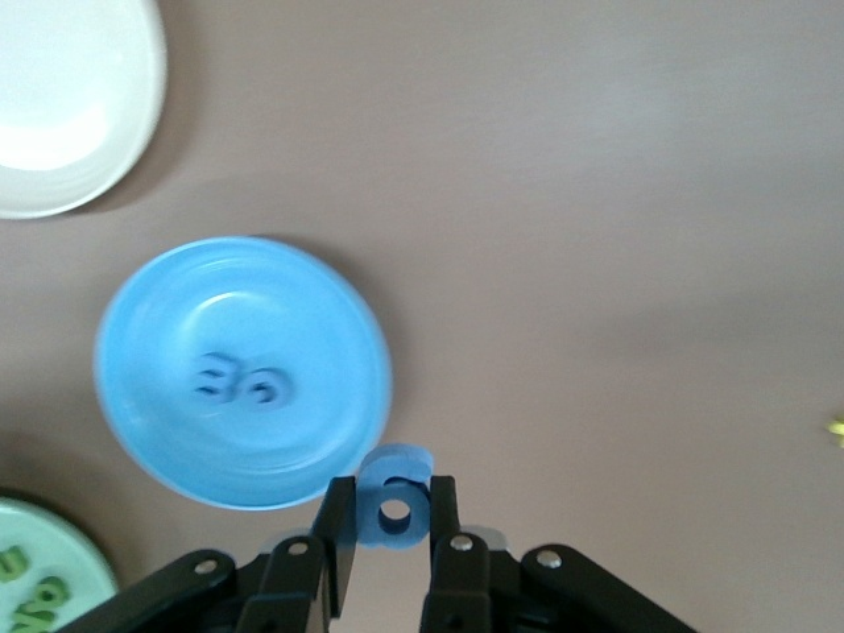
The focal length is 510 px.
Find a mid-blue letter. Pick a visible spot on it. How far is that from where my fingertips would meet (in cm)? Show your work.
Where the fingertips would meet: pixel (391, 504), depth ≈ 16.4 cm
Mid-blue letter: pixel (396, 471), depth ≈ 14.6 cm
Ahead = object depth − fingertip depth = 14.6 − 16.4 = -1.8 cm
Right of the fingertips ≈ 0.3 cm
Down from the fingertips ≈ -1.6 cm
Straight-line distance = √(ahead² + right² + down²) = √((-1.8)² + 0.3² + (-1.6)²) = 2.4 cm
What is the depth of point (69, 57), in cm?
31.4
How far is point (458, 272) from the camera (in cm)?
35.7
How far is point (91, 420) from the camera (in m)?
0.381
